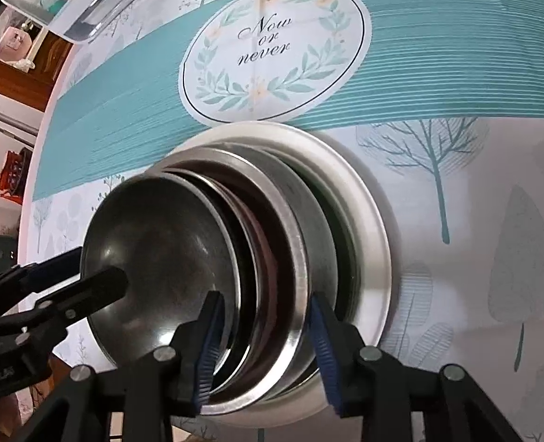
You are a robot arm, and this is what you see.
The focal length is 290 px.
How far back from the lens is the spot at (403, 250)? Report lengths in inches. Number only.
6.4
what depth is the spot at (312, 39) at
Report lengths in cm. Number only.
21.6
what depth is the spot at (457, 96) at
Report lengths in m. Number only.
0.160
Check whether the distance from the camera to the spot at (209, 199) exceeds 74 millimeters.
Yep.
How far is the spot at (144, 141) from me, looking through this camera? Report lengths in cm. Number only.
27.9
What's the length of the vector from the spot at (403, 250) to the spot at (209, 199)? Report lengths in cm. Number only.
12.0
